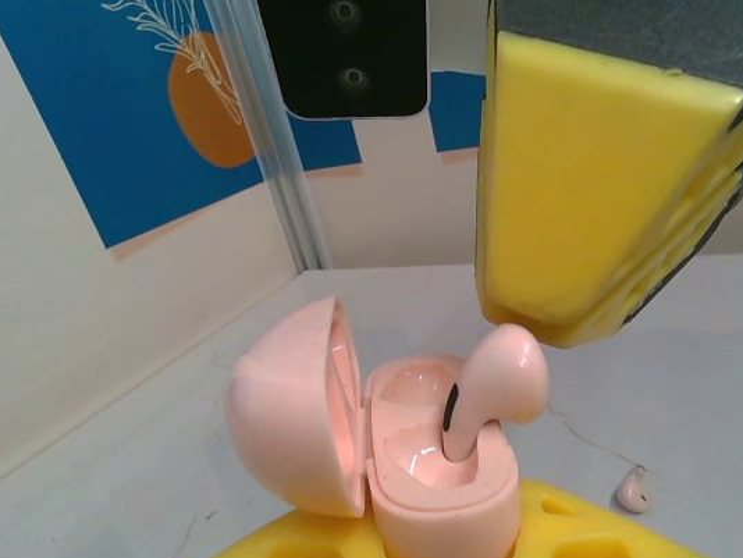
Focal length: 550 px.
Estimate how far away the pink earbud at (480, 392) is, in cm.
8.1
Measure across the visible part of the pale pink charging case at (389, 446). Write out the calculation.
Actual size ≈ 4.4 cm
Opposite edges: (265, 336), (511, 554)
Size in pixels = √((511 − 265)² + (554 − 336)²) = 329 px
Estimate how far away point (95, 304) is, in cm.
54.0
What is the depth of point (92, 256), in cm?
53.8
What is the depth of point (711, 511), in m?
0.275
